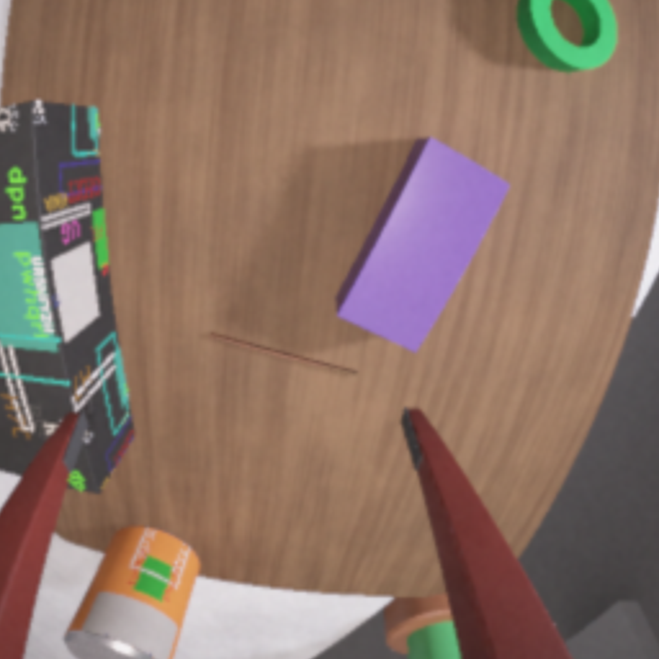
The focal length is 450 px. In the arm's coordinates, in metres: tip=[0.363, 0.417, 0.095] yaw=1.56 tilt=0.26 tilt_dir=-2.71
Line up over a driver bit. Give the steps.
Driver bit: at (284, 353)
Spot straight below the gripper: (271, 312)
Error right in the image ≈ 0.006 m
Error up in the image ≈ -0.024 m
Image right, in the arm's axes = (cos(yaw), sin(yaw)) = (cos(1.56), sin(1.56)) = (0.011, 1.000)
Image up, in the arm's axes = (-sin(yaw), cos(yaw)) = (-1.000, 0.011)
Move = error right × image right + error up × image up = 0.006 × (0.011, 1.000) + (-0.024) × (-1.000, 0.011) = (0.024, 0.006) m
Goal = tip + move = (0.363, 0.417) + (0.024, 0.006) = (0.387, 0.423) m
Distance to move = √(0.024² + 0.006²) = 0.025 m
Lined up before the move (within 0.02 m)? 0.025 ≥ 0.02, so no
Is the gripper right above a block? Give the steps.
Block: at (420, 243)
Spot straight below the gripper: (271, 312)
Error right in the image ≈ 0.071 m
Error up in the image ≈ 0.044 m
Image right, in the arm's axes = (cos(yaw), sin(yaw)) = (cos(1.56), sin(1.56)) = (0.011, 1.000)
Image up, in the arm's axes = (-sin(yaw), cos(yaw)) = (-1.000, 0.011)
Move = error right × image right + error up × image up = 0.071 × (0.011, 1.000) + 0.044 × (-1.000, 0.011) = (-0.043, 0.071) m
Goal = tip + move = (0.363, 0.417) + (-0.043, 0.071) = (0.320, 0.488) m
Distance to move = √((-0.043)² + 0.071²) = 0.083 m
Lined up (within 0.02 m)? 0.083 ≥ 0.02, so no
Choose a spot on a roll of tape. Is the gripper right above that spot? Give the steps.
Roll of tape: at (583, 6)
Spot straight below the gripper: (271, 312)
Error right in the image ≈ 0.167 m
Error up in the image ≈ 0.171 m
Image right, in the arm's axes = (cos(yaw), sin(yaw)) = (cos(1.56), sin(1.56)) = (0.011, 1.000)
Image up, in the arm's axes = (-sin(yaw), cos(yaw)) = (-1.000, 0.011)
Move = error right × image right + error up × image up = 0.167 × (0.011, 1.000) + 0.171 × (-1.000, 0.011) = (-0.169, 0.169) m
Goal = tip + move = (0.363, 0.417) + (-0.169, 0.169) = (0.194, 0.586) m
Distance to move = √((-0.169)² + 0.169²) = 0.239 m
Lined up (within 0.02 m)? 0.239 ≥ 0.02, so no
